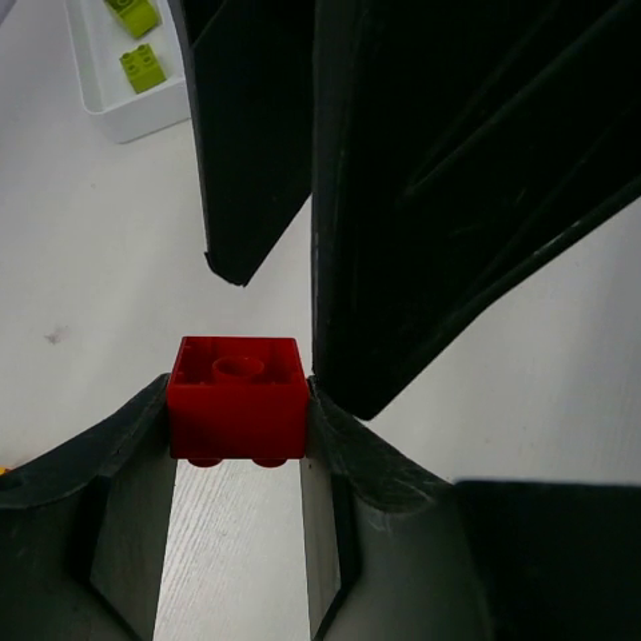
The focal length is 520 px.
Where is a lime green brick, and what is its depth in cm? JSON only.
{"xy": [144, 72], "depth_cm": 46.5}
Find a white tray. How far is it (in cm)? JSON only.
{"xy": [126, 114], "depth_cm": 44.0}
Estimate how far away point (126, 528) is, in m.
0.090
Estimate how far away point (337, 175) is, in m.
0.079
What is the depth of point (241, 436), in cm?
11.9
